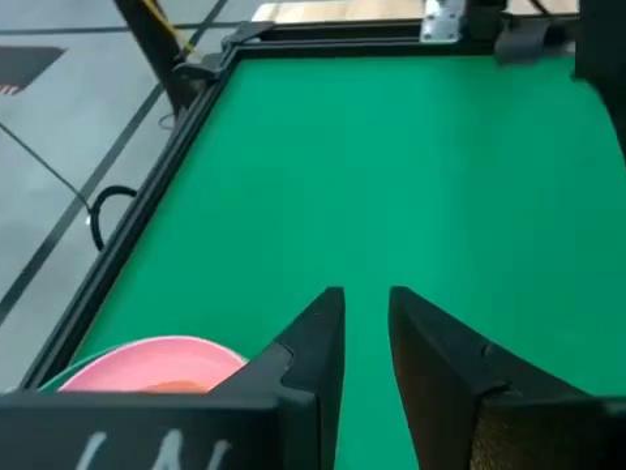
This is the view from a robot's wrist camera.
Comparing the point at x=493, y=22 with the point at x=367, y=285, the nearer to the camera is the point at x=367, y=285.
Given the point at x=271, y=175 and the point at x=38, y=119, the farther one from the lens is the point at x=38, y=119.
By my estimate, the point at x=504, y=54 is 54.9 centimetres from the camera.
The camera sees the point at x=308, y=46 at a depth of 64.2 centimetres.
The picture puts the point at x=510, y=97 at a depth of 51.5 centimetres.
